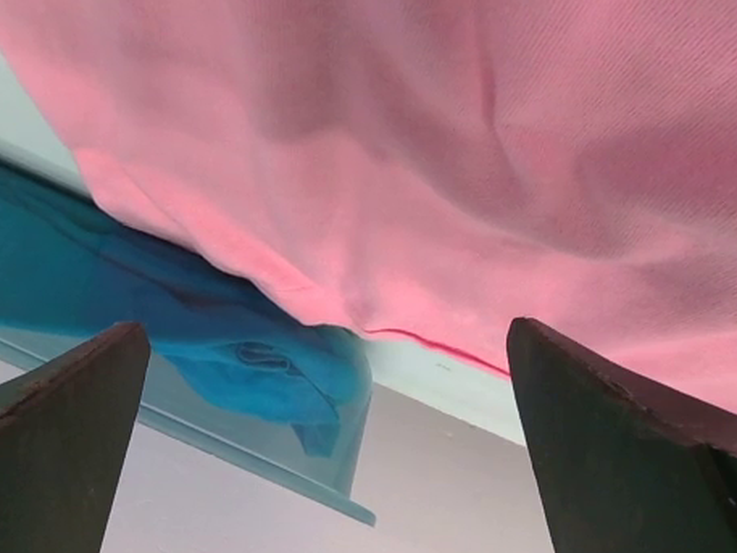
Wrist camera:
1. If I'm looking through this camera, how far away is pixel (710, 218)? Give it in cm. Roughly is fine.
11cm
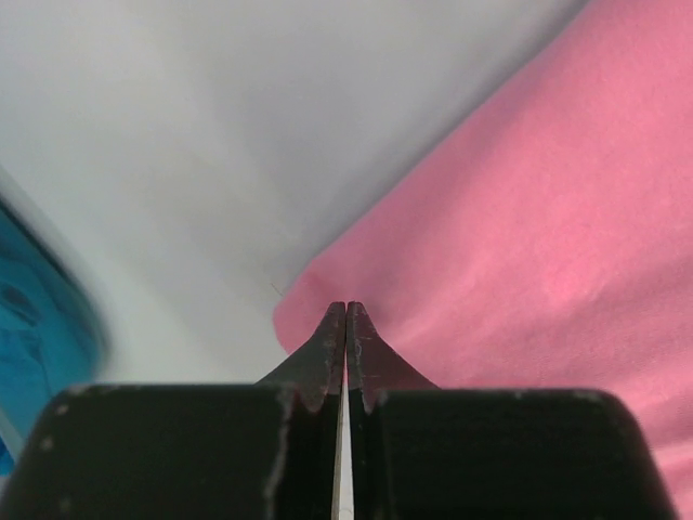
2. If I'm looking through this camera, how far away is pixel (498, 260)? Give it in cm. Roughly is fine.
13cm
